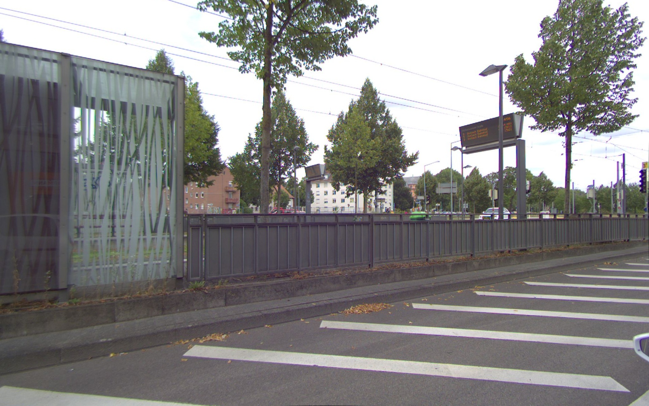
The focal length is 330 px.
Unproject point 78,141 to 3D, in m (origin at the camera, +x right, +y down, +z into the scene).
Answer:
(-2.87, -0.71, 3.84)

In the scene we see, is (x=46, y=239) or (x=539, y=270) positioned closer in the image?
(x=46, y=239)

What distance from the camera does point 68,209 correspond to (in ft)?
12.5

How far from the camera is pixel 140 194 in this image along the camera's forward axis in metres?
4.13

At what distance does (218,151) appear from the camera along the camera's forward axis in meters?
25.8

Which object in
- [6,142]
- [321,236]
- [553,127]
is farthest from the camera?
[553,127]

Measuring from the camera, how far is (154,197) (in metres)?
4.20

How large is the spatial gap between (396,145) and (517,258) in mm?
25909

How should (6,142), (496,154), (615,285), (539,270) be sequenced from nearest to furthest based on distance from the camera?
(6,142) < (615,285) < (539,270) < (496,154)

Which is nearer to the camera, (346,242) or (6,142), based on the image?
(6,142)

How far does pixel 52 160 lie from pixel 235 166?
24.3 meters

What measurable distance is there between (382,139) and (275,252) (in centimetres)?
2909

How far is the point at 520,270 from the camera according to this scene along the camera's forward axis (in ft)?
23.3

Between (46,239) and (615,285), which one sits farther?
(615,285)

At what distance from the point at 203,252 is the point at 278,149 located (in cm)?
2598

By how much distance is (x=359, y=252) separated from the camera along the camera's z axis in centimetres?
589

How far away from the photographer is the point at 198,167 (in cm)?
2685

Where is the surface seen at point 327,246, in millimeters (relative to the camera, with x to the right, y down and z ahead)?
(8, 643, 5493)

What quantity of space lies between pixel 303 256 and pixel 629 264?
8.71 meters

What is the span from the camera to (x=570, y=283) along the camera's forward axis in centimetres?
644

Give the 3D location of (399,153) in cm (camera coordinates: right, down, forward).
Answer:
(805, -562, 3725)

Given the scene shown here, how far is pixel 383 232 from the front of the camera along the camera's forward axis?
6.08m

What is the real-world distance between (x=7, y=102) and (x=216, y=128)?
22995 mm
